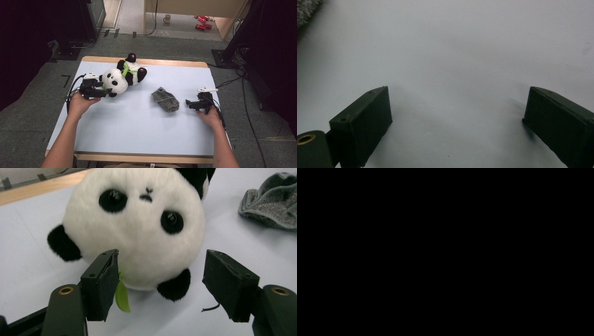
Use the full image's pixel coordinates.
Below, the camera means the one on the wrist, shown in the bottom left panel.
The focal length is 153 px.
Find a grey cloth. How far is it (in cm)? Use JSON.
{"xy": [273, 202], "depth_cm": 23.6}
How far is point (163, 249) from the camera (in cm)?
12.7
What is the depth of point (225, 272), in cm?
7.9
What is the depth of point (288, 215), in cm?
23.5
